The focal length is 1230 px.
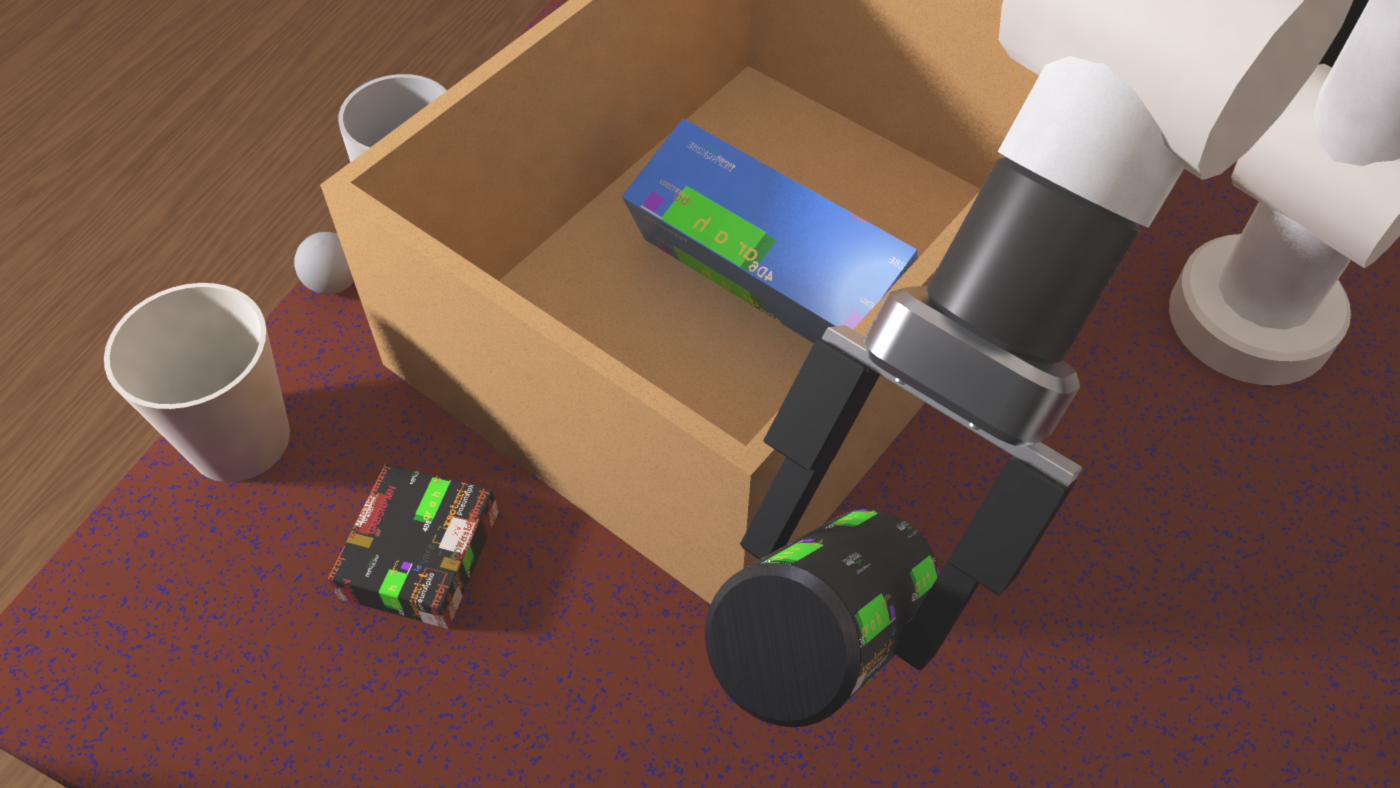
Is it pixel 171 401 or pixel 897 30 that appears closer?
pixel 171 401

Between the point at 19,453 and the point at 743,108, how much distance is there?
1365 millimetres

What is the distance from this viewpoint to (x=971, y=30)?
2.691 feet

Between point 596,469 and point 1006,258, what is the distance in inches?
12.31

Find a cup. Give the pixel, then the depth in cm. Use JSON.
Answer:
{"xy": [195, 364], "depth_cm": 76.5}

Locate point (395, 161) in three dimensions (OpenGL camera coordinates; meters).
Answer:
(-0.175, 0.133, -0.703)

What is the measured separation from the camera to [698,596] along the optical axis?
2.382 ft

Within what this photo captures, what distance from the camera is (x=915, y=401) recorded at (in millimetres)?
781

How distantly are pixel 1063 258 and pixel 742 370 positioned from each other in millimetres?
384

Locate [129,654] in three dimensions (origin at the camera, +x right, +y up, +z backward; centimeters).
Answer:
(-32.7, -14.9, -70.3)

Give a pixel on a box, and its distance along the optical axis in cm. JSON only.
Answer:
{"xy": [763, 234], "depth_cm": 79.2}

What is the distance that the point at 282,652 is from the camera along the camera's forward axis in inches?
27.73

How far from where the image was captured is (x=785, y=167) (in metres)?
0.924

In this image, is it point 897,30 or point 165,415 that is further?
point 897,30

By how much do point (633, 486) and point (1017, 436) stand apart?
10.59 inches

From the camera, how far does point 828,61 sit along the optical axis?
0.926 meters

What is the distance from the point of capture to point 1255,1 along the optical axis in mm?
398

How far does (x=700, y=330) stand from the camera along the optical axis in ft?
2.740
